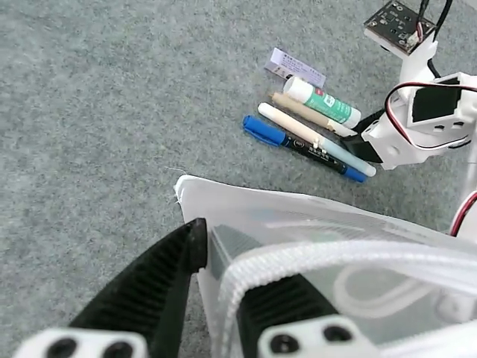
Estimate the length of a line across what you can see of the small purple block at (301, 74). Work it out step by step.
Physical span ≈ 5.7 cm
Edges: (270, 58), (322, 86)
Apparent span = sqrt((322 - 270)^2 + (86 - 58)^2) = 59 px
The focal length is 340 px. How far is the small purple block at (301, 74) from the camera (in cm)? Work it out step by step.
Distance from the camera = focal length * physical span / apparent span = 340 * 5.7 / 59 = 32.8 cm
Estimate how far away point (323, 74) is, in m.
0.321
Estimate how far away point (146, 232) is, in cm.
25.8
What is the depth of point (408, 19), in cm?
23.8
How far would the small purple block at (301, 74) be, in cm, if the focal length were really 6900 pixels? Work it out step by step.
Distance from the camera = focal length * physical span / apparent span = 6900 * 5.7 / 59 = 666.6 cm
